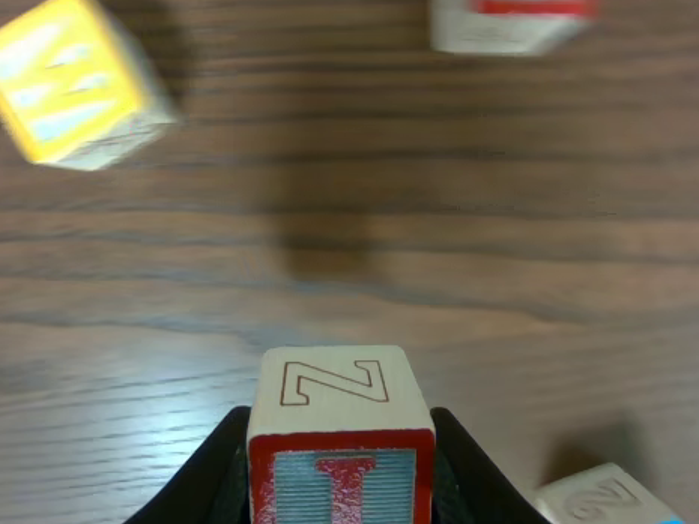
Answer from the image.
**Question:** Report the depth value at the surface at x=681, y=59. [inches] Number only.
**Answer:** 6.0

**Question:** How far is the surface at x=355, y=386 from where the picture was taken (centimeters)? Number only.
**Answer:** 8.8

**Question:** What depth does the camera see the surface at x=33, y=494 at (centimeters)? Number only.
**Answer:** 15.2

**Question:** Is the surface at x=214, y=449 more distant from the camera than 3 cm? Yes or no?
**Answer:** yes

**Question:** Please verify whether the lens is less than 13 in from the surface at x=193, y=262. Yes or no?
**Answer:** yes

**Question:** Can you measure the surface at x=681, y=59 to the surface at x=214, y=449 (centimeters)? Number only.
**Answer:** 17.4

